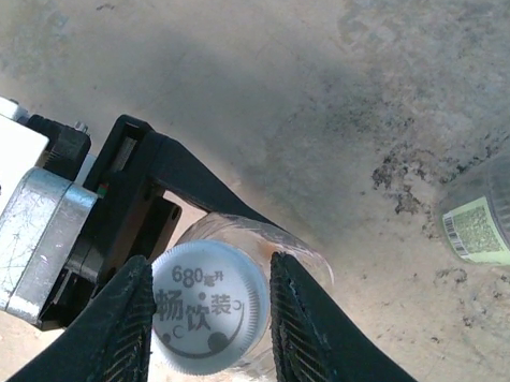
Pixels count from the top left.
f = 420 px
- To push the bottle near (x=493, y=210) away from the white cap near (x=209, y=287), should I put my hand on the left or right side of the bottle near (x=493, y=210), as seen from the camera?
- Left.
- Which way should the bottle near (x=493, y=210) slide to reach the farther side edge of the photo, left or right?
- Left.
- If a depth cutoff kept only the closer of the white cap near (x=209, y=287) and the bottle near (x=493, y=210), would the white cap near (x=209, y=287) be kept?
- Yes.
- By the rule that equal-sized things look smaller with distance, which of two equal-sized objects at these positions would seem smallest, the bottle near (x=493, y=210) or the white cap near (x=209, y=287)?
- The bottle.
